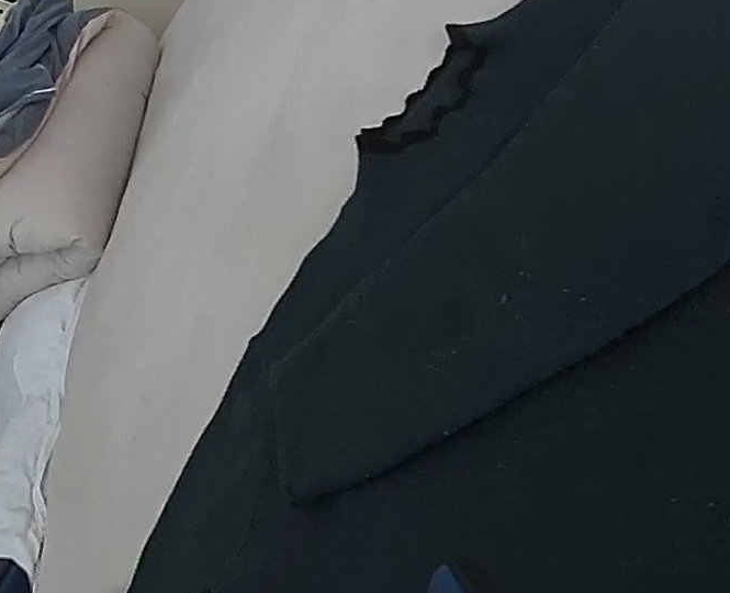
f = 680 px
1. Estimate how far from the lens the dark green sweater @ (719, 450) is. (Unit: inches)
6.6 inches
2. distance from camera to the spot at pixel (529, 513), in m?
0.219 meters
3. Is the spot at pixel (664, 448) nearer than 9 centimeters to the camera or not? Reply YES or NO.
NO
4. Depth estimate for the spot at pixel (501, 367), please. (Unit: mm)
253 millimeters
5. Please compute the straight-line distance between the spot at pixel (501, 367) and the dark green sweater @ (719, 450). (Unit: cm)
9.9 centimeters
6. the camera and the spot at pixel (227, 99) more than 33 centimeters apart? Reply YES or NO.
YES
